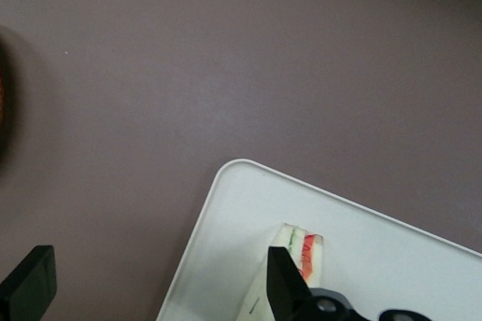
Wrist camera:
jaw alignment to the tray at pixel (394, 261): Right by 24.6 centimetres, down by 13.2 centimetres.
the sandwich at pixel (301, 247) left-right offset: Right by 13.8 centimetres.
end effector to the tray at pixel (394, 261) axial: 22.8 centimetres.
